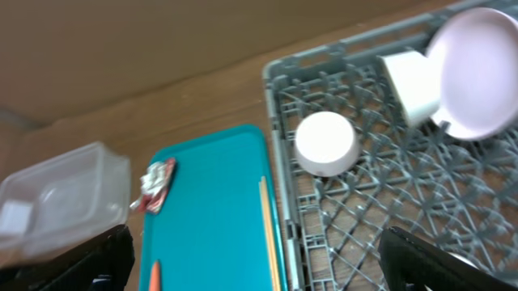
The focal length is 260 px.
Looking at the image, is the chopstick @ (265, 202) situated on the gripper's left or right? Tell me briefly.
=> Easy: right.
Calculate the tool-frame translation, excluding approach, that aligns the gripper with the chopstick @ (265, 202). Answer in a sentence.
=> It's 1.4 cm to the right and 25.3 cm down in the gripper's frame.
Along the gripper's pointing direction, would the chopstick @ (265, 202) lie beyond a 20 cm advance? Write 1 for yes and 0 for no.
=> 1
